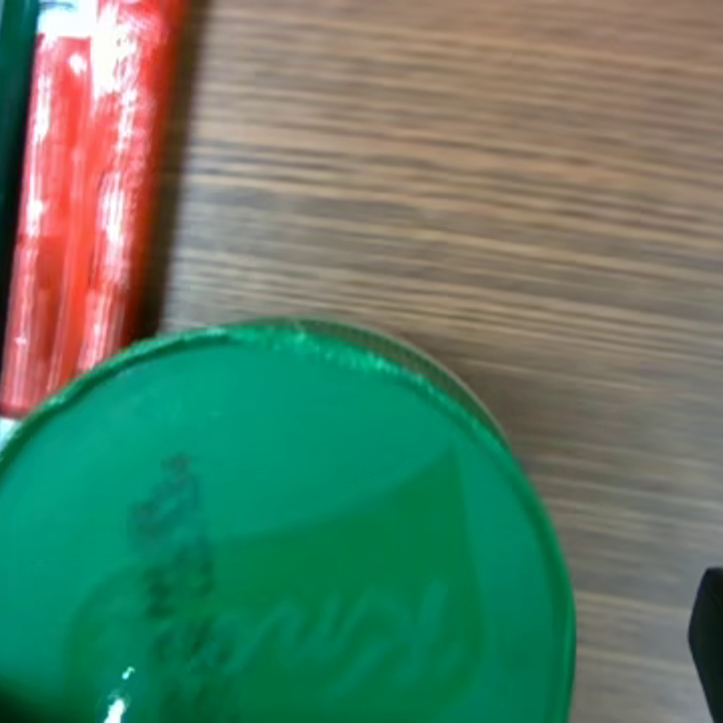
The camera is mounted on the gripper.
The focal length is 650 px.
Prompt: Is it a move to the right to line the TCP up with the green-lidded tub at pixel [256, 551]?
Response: no

